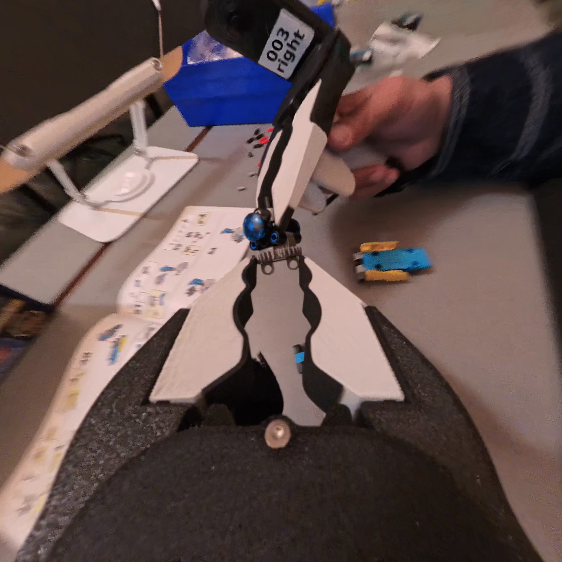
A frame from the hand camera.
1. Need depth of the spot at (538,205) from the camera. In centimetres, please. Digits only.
23.7
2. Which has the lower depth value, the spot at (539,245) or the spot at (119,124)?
spot at (539,245)
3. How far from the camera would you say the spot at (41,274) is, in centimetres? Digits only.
34.4
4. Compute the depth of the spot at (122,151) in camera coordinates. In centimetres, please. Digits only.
201.3
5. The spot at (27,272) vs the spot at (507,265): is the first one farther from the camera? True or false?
true
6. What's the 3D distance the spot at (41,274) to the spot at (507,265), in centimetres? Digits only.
57.3
